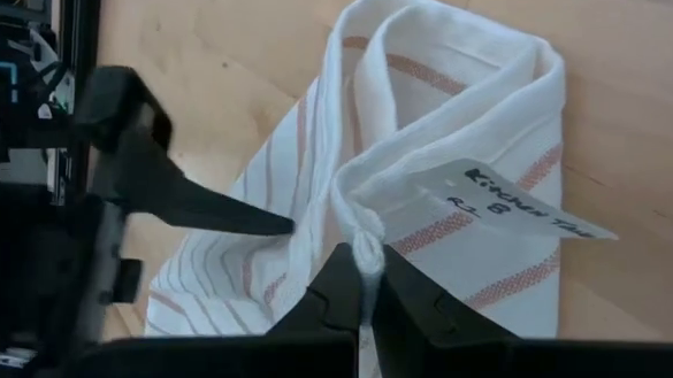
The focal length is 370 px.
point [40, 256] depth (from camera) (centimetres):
14.9
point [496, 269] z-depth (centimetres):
14.9
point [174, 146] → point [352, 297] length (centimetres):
30.8
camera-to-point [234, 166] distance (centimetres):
27.5
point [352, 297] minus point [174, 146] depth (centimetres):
-26.2
